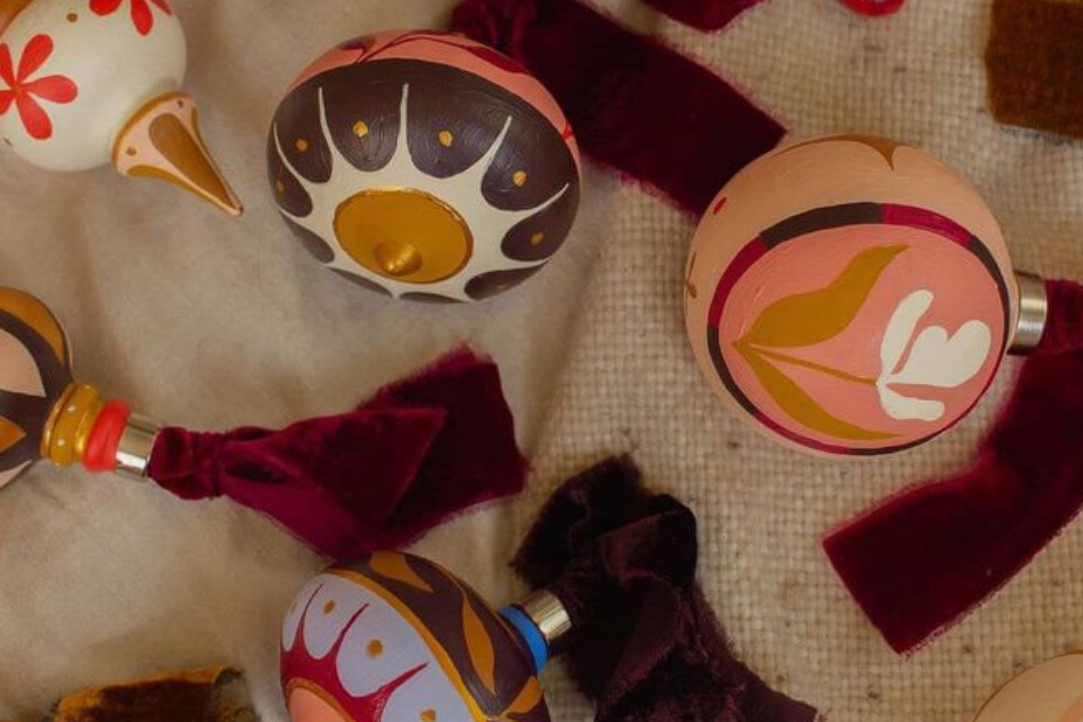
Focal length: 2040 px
The hand-painted ornament at 854,295 measures 8.1 centimeters across.
The velvet ribbon bow at 360,462 measures 3.6 centimeters across.
The longest measurement of the velvet ribbon bow at 360,462 is around 8.8 centimeters.
